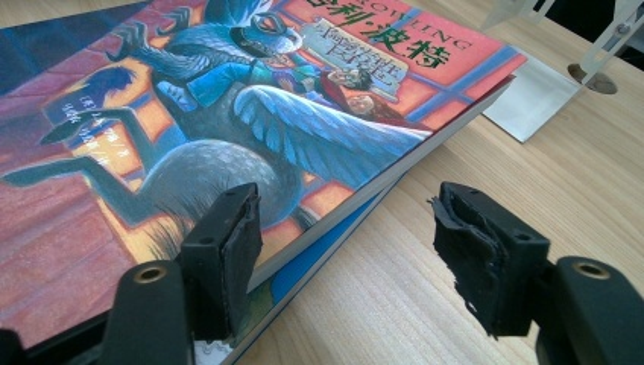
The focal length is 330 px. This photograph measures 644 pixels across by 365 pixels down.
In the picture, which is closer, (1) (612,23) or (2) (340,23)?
(2) (340,23)

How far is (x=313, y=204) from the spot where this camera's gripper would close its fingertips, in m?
0.01

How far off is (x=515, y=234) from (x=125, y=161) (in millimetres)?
122

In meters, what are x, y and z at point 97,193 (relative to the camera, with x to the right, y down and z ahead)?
(-0.073, 0.004, 0.108)

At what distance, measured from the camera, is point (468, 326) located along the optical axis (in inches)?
6.07

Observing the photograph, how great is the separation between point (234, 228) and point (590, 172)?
0.27 m

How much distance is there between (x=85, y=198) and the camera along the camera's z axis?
10.6cm

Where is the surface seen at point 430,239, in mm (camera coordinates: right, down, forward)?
(59, 31, 180)

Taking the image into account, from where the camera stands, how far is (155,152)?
122 millimetres

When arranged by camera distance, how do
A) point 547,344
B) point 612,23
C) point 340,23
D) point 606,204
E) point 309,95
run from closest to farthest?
point 547,344 < point 309,95 < point 340,23 < point 606,204 < point 612,23

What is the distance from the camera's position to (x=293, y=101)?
0.15 metres

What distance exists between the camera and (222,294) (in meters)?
0.07

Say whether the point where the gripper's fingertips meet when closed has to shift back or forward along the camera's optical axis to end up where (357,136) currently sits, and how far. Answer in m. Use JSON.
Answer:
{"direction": "forward", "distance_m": 0.029}

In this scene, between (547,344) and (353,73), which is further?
(353,73)

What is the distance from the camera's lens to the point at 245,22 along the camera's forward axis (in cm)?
18.7

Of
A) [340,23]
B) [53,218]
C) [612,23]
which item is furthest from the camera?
[612,23]

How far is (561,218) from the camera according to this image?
207mm

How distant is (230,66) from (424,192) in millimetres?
130

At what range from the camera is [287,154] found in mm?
131

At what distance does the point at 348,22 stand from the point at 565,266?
0.595 feet

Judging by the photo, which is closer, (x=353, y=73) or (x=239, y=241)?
(x=239, y=241)

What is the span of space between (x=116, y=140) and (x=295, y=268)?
82 mm

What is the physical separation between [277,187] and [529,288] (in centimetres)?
8.1

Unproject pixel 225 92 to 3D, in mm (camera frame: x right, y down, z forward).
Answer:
(-43, -41, 149)

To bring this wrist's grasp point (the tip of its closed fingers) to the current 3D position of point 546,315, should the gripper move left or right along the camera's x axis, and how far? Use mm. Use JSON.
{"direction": "right", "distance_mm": 34}

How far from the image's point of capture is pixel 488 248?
71mm

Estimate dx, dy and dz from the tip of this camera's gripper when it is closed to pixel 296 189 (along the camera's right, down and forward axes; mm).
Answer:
(-18, -4, 8)
